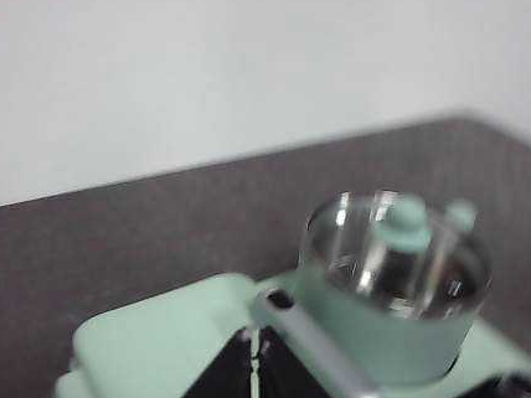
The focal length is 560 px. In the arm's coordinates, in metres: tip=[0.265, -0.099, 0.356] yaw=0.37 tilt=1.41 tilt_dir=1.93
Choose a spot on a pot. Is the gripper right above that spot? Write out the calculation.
Pot: at (383, 324)
Spot straight below the gripper: below the image
Offset right in the image ≈ 0.103 m
Offset up in the image ≈ 0.229 m
Image right, in the arm's axes = (cos(yaw), sin(yaw)) = (cos(0.37), sin(0.37)) = (0.932, 0.362)
Image up, in the arm's axes = (-sin(yaw), cos(yaw)) = (-0.362, 0.932)
Move = offset right * image right + offset up * image up = 0.103 * (0.932, 0.362) + 0.229 * (-0.362, 0.932) = (0.013, 0.251) m
New position = tip + move = (0.265, -0.099) + (0.013, 0.251) = (0.278, 0.152) m
Distance to move = sqrt(0.013^2 + 0.251^2) = 0.251 m
Lined up (within 0.02 m)? 0.251 >= 0.02, so no
